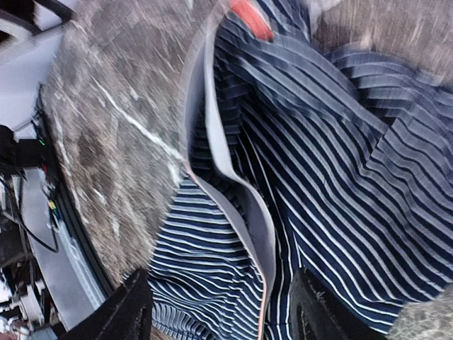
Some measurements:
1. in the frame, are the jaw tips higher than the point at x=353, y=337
Yes.
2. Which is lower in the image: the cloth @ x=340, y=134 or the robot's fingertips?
In the image, the robot's fingertips appear lower than the cloth @ x=340, y=134.
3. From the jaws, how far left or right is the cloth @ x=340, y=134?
To line the gripper up with the cloth @ x=340, y=134, it needs to move 6.7 centimetres right.
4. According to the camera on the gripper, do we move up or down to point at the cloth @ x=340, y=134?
In this camera frame, the fingers aim at the cloth @ x=340, y=134 once they move up.
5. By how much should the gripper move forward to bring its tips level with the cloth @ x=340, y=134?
The axial distance from the jaws to the cloth @ x=340, y=134 is 5.8 centimetres.
